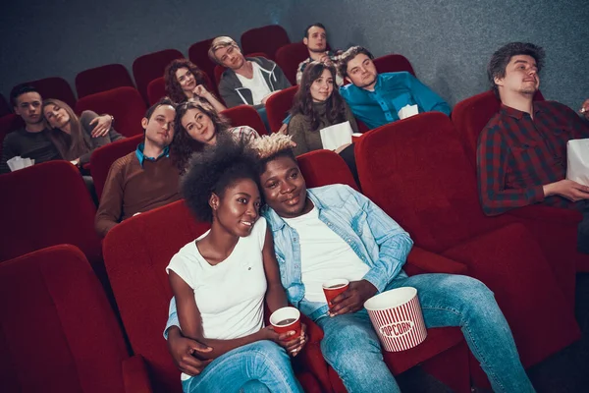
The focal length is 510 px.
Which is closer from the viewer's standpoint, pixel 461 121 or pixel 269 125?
pixel 461 121

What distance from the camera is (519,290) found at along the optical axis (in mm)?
1525

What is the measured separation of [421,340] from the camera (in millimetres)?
1248

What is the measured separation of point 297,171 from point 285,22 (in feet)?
11.9

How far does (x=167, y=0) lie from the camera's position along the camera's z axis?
4.65 m

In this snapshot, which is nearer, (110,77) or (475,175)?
(475,175)

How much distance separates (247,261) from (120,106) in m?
2.33

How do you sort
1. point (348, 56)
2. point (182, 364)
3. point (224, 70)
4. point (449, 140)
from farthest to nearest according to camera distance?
point (224, 70)
point (348, 56)
point (449, 140)
point (182, 364)

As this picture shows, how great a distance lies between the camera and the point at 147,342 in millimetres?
1433

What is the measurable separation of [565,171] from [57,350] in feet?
5.92

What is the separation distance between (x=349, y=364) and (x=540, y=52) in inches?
60.7

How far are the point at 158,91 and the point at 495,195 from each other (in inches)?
102

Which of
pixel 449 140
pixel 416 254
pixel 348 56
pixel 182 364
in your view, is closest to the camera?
pixel 182 364

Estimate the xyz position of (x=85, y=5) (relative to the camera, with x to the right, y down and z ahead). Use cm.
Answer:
(-183, -167, 443)

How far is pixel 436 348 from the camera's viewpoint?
1361 mm

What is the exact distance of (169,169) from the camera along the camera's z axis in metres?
2.25

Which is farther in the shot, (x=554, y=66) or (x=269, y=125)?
(x=269, y=125)

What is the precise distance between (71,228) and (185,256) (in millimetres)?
998

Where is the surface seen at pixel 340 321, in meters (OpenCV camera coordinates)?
(0.12, 0.34, 1.36)

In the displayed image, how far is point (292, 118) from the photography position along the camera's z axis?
8.49 ft

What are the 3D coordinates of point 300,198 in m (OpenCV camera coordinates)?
(0.02, 0.01, 1.54)

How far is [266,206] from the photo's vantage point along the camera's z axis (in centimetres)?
160

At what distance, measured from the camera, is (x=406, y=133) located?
1835 mm
